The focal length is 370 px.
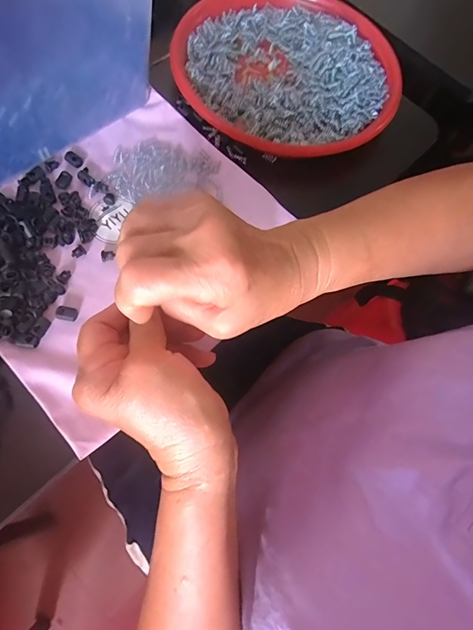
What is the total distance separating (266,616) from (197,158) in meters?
0.355

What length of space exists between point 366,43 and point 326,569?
0.492 meters

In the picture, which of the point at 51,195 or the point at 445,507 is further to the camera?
the point at 51,195

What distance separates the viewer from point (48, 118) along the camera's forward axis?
29.9cm

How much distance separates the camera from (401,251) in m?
0.263

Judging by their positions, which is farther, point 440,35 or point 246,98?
point 440,35

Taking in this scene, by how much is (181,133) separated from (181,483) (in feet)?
1.031

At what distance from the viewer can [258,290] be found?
0.658 feet

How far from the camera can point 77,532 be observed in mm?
903

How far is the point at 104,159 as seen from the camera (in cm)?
34.5

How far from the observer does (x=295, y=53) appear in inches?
16.20

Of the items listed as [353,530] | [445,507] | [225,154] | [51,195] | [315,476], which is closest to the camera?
[445,507]

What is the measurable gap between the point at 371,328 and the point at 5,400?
544mm

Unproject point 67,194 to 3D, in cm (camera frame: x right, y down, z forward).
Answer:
(-15.0, -10.7, 32.4)

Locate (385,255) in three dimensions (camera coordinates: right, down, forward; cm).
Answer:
(10.4, -4.1, 25.8)

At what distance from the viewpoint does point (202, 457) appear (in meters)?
0.206

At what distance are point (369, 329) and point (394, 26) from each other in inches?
28.65

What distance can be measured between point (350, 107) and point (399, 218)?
190 mm

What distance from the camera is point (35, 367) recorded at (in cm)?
27.3

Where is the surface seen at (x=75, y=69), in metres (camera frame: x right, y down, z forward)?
(-0.127, -0.194, 0.288)

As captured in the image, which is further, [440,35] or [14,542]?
[440,35]

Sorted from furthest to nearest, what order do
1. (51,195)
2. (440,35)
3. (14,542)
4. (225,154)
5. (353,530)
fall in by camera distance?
(440,35)
(14,542)
(225,154)
(51,195)
(353,530)

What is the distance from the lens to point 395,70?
39.5cm
